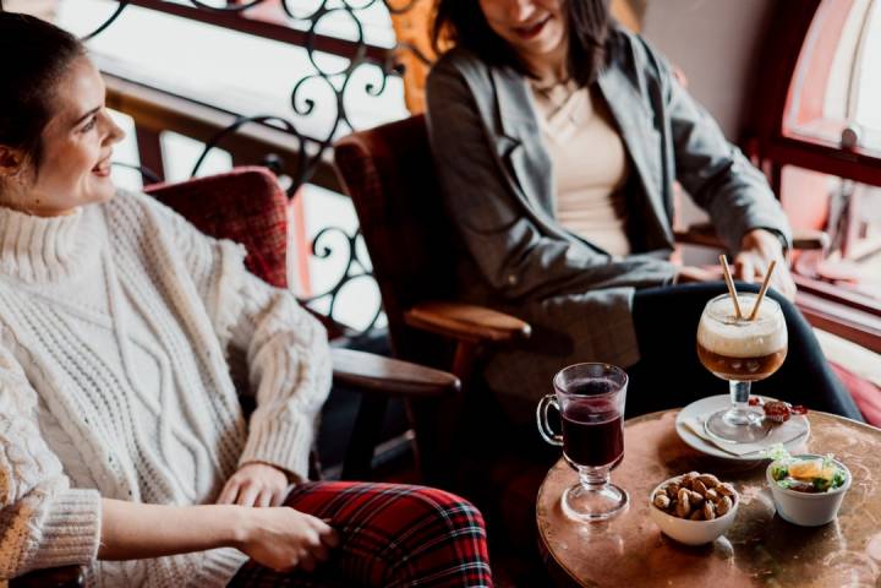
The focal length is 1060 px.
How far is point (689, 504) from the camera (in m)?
1.39
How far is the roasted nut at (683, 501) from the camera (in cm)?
138.2
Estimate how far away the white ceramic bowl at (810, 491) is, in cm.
139.6
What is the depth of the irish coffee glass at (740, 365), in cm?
155.4
